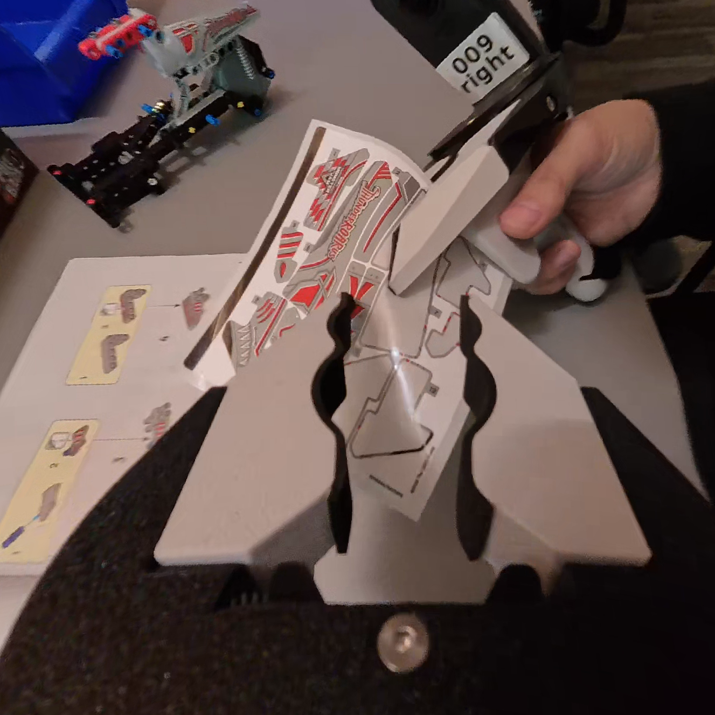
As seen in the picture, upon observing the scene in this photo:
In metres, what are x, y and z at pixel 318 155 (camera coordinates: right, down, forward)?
(-0.013, -0.074, 0.159)

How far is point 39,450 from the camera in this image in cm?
24.9

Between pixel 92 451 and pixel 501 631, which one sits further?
pixel 92 451

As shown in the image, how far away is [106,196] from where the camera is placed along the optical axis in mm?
320

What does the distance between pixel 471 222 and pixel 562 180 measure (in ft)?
0.163

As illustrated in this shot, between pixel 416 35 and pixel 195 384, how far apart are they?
0.217 metres

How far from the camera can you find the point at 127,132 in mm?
342

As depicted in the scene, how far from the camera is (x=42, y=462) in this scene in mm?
245

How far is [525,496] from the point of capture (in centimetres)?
6.9

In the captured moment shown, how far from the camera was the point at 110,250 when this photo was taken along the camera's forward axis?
1.055ft

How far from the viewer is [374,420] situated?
5.37 inches

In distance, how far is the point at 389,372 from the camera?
0.463 feet

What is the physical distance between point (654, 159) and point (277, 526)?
0.248 metres

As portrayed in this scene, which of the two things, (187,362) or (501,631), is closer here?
(501,631)

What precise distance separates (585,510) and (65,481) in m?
0.251

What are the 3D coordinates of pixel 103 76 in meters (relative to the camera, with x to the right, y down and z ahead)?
(-0.238, -0.270, 0.438)

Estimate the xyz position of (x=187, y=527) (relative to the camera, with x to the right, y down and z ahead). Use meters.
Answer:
(-0.025, 0.026, 0.071)

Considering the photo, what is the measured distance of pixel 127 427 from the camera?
25.0 centimetres

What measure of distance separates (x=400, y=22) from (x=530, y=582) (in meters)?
0.252

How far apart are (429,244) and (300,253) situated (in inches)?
1.76
